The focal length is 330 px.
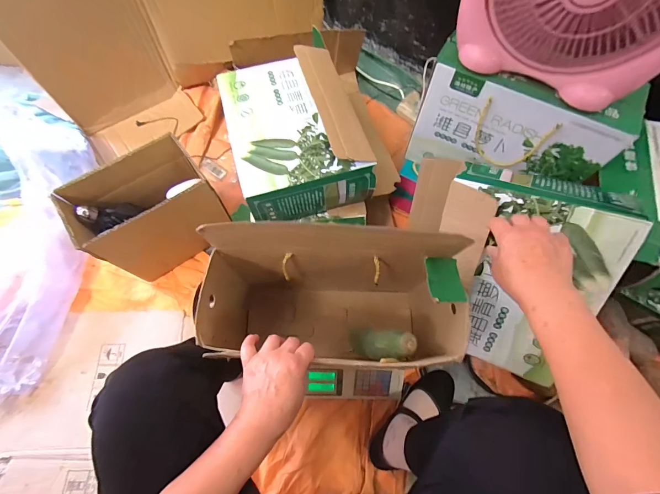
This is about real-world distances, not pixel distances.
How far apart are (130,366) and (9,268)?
696 mm

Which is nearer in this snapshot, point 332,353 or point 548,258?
point 548,258

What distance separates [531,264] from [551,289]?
0.111 feet

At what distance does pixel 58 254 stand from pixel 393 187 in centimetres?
80.1

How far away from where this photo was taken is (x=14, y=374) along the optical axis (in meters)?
0.712

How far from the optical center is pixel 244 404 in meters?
0.382

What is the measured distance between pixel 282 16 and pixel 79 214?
2.679 feet

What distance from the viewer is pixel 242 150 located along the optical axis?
2.173 feet

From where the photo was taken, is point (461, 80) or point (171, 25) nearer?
point (461, 80)

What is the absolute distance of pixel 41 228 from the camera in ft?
2.696

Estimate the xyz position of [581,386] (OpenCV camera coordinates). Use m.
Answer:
(0.212, 0.117, 0.274)

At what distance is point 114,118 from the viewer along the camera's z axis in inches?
40.46

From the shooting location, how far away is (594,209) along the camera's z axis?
47.0 centimetres

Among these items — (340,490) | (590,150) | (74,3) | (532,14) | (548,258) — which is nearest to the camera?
(548,258)

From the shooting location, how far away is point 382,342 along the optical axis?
49.8 cm

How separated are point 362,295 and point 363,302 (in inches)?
0.62

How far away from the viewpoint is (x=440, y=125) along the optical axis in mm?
702

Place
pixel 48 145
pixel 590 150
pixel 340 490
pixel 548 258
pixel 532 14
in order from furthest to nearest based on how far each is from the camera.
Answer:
1. pixel 48 145
2. pixel 340 490
3. pixel 590 150
4. pixel 532 14
5. pixel 548 258

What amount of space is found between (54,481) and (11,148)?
82.0 cm

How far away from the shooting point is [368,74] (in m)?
1.112

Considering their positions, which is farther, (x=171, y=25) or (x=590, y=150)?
(x=171, y=25)

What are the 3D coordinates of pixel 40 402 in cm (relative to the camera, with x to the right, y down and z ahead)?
(-66.7, 35.8, 75.1)

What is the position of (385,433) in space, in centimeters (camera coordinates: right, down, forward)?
(11.0, 37.1, 64.7)
